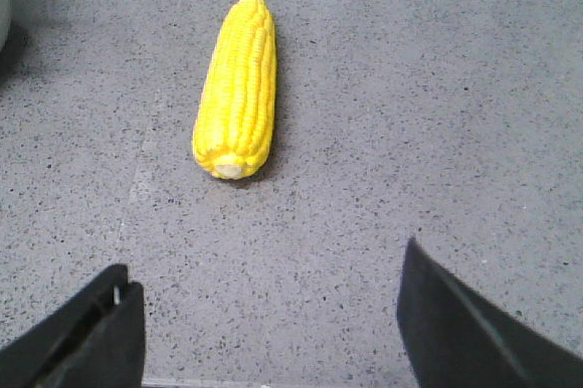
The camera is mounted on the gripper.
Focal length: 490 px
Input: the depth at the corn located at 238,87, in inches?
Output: 12.7
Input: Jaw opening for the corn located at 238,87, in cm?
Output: 4.9
